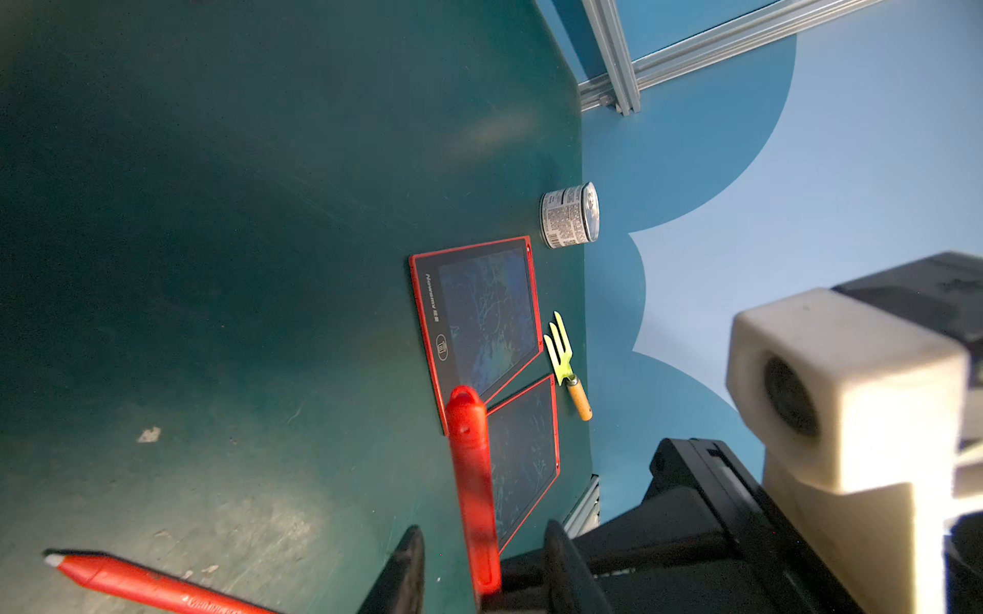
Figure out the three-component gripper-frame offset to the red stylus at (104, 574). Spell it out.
left: thirteen centimetres, down: four centimetres, forward: one centimetre

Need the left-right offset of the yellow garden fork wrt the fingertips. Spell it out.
right: eleven centimetres

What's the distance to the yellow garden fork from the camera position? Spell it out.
fifty-one centimetres

